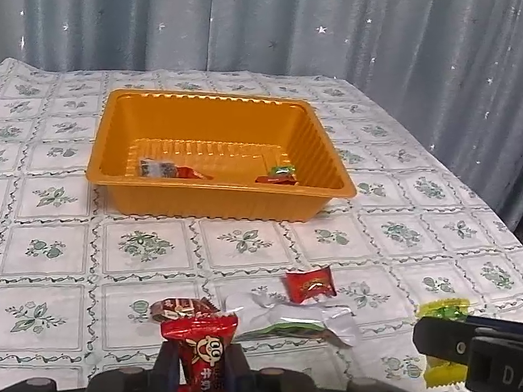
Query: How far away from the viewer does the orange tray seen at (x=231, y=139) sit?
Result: 57.4 centimetres
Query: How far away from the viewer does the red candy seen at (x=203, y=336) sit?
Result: 15.5 centimetres
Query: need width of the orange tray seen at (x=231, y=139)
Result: 27.4 centimetres
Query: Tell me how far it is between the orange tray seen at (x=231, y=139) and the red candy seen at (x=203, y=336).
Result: 45.9 centimetres
